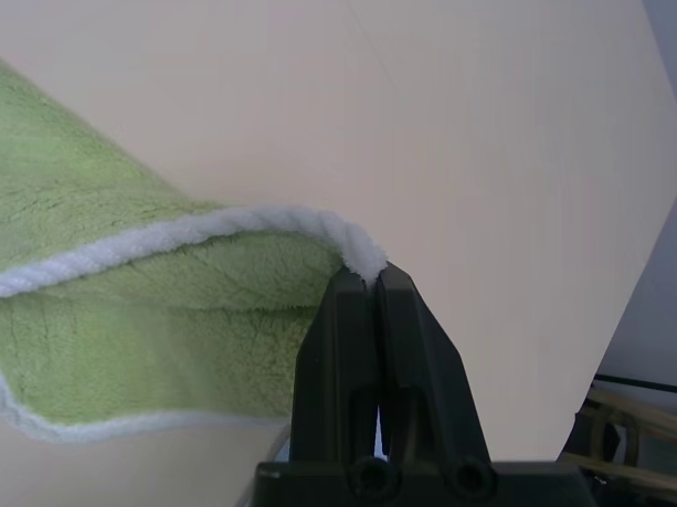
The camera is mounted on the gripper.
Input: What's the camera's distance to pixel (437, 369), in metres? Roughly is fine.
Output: 0.09m
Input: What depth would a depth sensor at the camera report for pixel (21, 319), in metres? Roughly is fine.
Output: 0.18m
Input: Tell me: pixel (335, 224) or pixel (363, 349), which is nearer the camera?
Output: pixel (363, 349)
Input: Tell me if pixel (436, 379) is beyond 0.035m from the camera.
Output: yep
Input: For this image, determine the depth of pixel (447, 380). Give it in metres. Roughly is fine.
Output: 0.09m
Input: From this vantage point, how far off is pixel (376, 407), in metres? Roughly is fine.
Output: 0.09m
